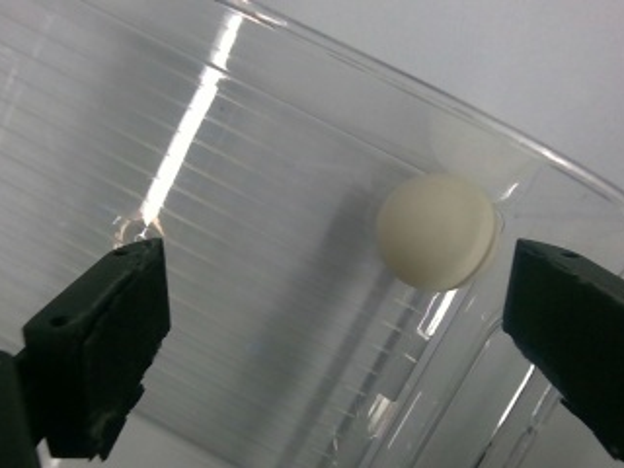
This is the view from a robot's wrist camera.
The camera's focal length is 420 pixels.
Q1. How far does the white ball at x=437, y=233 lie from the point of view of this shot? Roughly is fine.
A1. The distance from the camera to the white ball at x=437, y=233 is 13 cm.

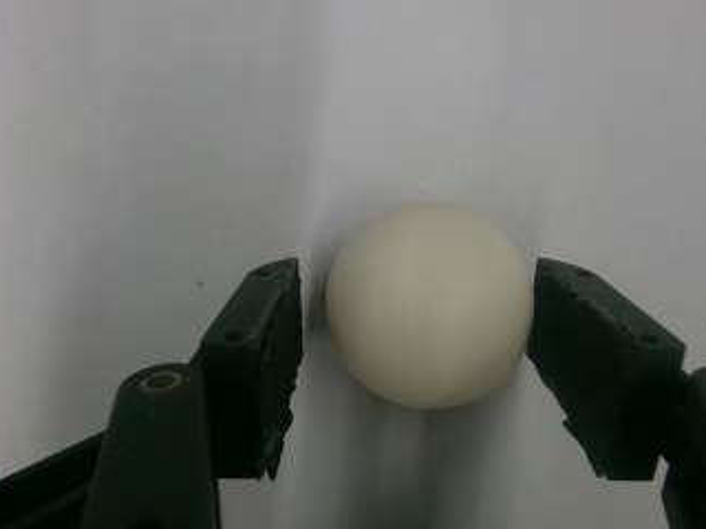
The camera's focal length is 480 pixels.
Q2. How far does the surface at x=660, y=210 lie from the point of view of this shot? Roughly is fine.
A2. The distance from the camera to the surface at x=660, y=210 is 11 cm.

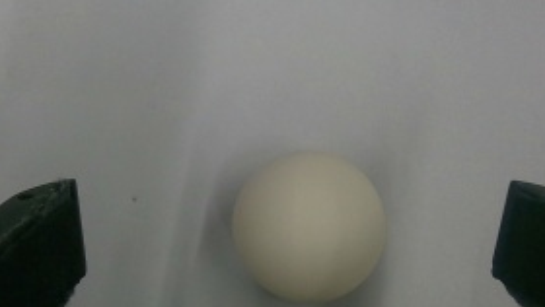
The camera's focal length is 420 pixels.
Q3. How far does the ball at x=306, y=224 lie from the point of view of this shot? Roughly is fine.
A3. The distance from the camera to the ball at x=306, y=224 is 10 cm.

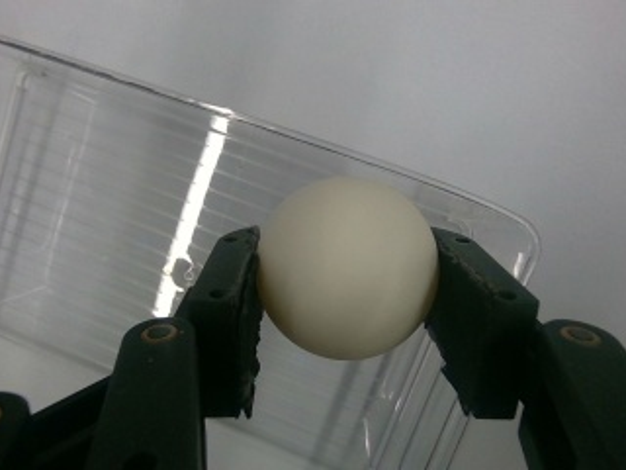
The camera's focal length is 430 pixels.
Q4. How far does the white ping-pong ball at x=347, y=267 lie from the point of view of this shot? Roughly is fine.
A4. The distance from the camera to the white ping-pong ball at x=347, y=267 is 7 cm.

